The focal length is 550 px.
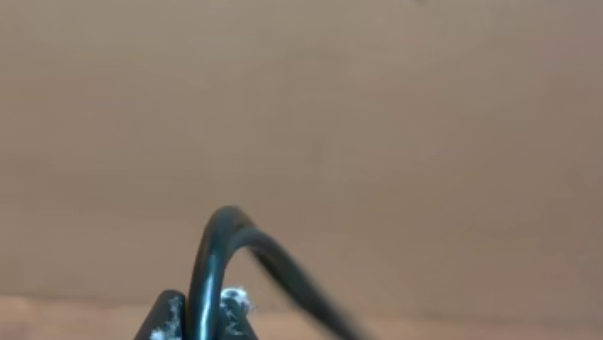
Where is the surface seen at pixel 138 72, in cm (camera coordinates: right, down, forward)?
(-19.3, -11.6, 62.9)

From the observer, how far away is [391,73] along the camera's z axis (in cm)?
71.2

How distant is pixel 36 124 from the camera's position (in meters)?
0.635

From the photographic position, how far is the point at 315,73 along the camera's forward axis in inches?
27.04

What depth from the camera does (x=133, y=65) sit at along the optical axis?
0.622 m

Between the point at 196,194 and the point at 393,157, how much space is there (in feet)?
0.898

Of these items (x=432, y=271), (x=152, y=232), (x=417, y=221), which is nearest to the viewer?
(x=152, y=232)

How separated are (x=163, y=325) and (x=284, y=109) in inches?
24.98

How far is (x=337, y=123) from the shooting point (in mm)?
735

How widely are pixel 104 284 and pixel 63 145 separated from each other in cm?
24.4

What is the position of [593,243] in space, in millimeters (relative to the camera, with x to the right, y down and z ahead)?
(456, 114, 974)

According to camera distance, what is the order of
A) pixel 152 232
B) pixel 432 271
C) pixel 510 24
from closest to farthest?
pixel 510 24
pixel 152 232
pixel 432 271

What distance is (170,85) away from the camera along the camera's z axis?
649mm

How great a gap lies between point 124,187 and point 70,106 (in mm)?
137

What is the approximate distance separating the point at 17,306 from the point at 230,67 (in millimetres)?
466

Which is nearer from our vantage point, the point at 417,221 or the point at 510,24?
the point at 510,24

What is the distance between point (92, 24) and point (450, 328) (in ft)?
2.447

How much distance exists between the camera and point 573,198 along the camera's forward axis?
90.3 centimetres

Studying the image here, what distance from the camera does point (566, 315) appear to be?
1067 millimetres

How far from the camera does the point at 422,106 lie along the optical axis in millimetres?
749

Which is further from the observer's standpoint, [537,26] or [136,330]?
[136,330]

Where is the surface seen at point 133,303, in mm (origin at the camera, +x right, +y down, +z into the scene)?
(-256, 203, 826)

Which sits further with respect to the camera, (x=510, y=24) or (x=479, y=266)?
(x=479, y=266)
